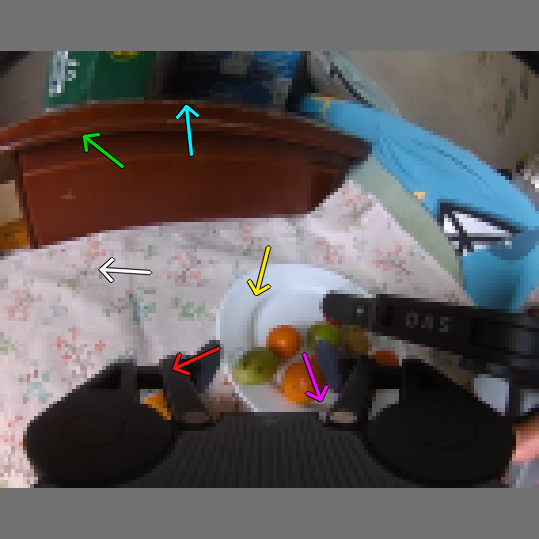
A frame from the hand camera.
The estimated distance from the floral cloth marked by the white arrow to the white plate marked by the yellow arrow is 17.4 centimetres.
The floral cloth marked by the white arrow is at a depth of 23.0 centimetres.
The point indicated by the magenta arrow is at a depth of 19.6 centimetres.
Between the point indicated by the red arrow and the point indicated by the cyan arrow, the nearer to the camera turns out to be the point indicated by the red arrow.
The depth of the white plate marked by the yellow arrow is 25.8 centimetres.
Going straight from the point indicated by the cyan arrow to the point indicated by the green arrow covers 10.9 centimetres.
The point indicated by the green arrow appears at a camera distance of 16.4 centimetres.
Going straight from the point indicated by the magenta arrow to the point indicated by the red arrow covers 14.7 centimetres.
